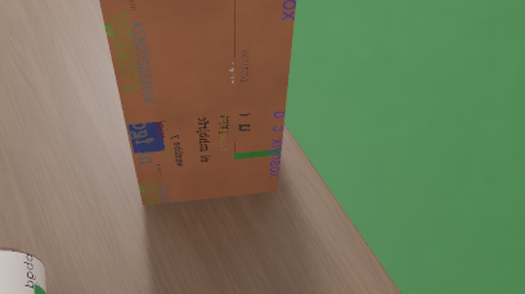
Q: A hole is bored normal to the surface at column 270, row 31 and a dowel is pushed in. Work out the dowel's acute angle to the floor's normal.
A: Approximately 90 degrees.
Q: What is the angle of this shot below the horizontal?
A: Approximately 55 degrees.
